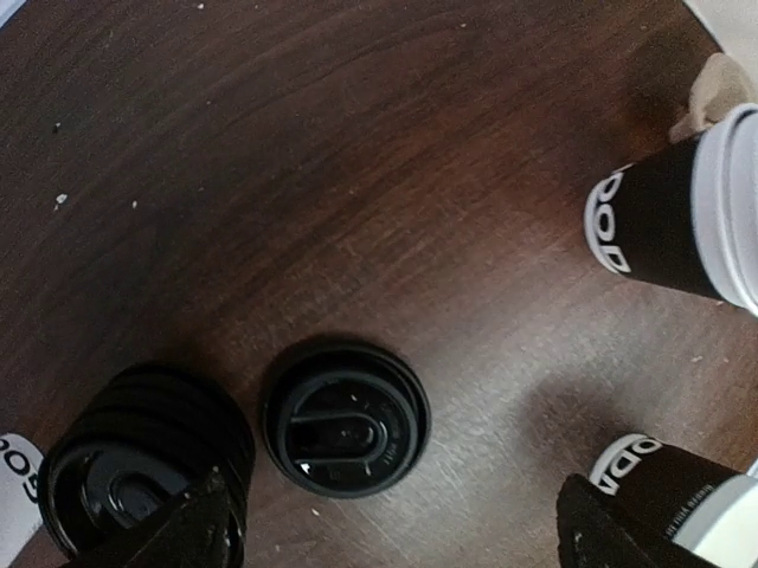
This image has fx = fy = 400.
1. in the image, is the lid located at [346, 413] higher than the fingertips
Yes.
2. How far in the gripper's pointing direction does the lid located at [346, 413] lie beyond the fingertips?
About 8.2 cm.
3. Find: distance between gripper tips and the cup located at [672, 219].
About 14.8 cm.
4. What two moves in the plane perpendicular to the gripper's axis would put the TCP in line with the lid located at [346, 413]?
Left: 2.3 cm, then down: 4.1 cm.
